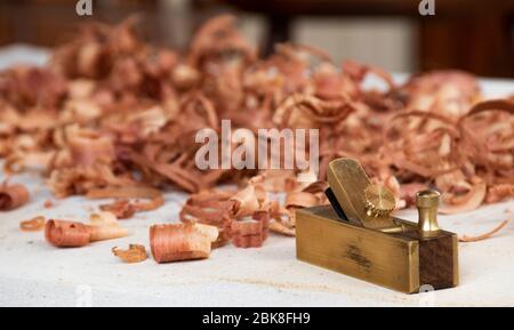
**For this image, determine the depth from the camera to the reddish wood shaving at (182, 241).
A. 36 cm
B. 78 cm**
B.

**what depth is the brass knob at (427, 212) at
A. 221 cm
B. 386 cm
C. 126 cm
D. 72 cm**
D.

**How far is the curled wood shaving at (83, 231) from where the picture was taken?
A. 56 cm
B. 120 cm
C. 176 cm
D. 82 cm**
D.

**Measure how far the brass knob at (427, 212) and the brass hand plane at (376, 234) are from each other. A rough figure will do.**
3 cm

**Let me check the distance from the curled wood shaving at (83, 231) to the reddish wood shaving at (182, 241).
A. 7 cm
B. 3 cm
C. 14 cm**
A.

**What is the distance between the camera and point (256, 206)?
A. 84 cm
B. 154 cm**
A.

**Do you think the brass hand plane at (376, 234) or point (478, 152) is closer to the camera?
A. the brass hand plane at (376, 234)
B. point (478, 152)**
A.

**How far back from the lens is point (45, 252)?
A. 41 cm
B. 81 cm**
B.

